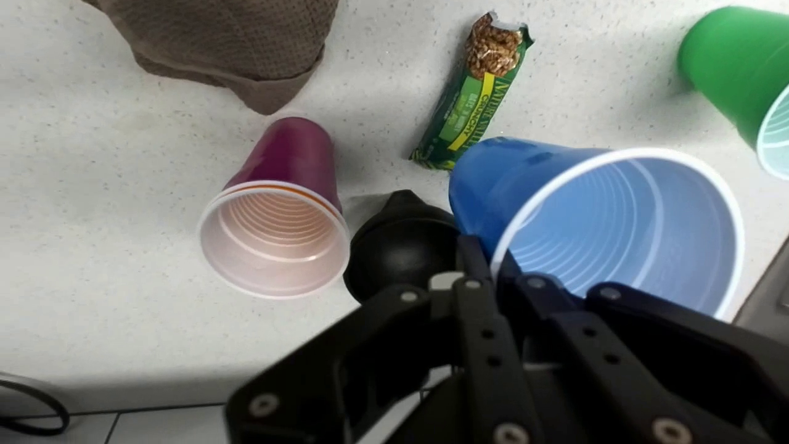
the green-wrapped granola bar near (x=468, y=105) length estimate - 12.0 cm
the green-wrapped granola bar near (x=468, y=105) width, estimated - 4.2 cm
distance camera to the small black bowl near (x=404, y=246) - 41.6 cm
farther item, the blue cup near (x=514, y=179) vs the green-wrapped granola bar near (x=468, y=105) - The green-wrapped granola bar
